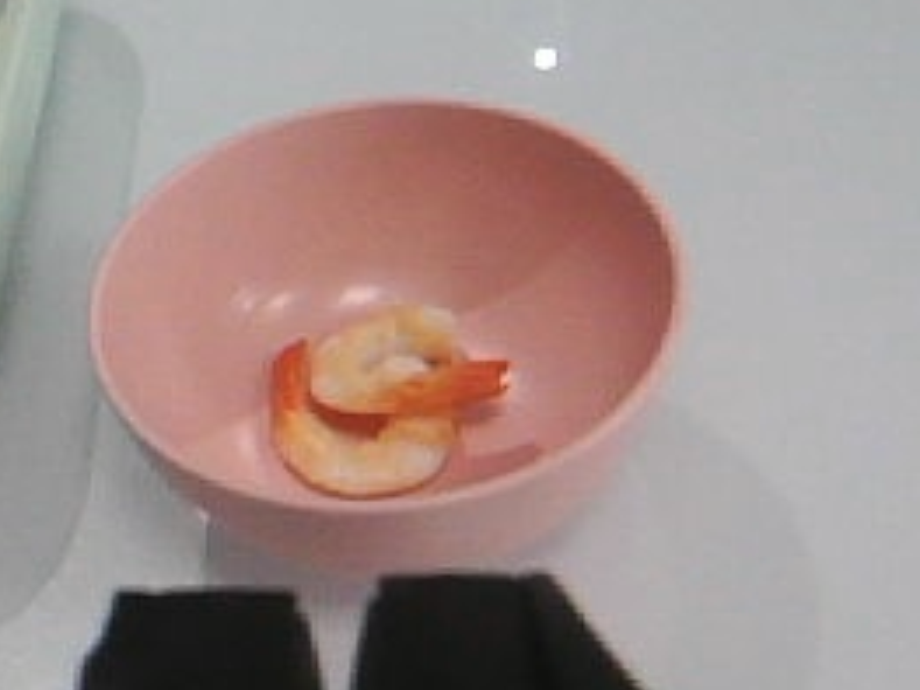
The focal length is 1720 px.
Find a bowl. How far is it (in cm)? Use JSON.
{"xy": [323, 215], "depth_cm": 43.0}
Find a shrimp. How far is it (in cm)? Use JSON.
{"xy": [337, 453], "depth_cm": 40.1}
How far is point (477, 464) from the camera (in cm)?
39.6
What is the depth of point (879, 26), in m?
0.528
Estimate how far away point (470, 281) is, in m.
0.429
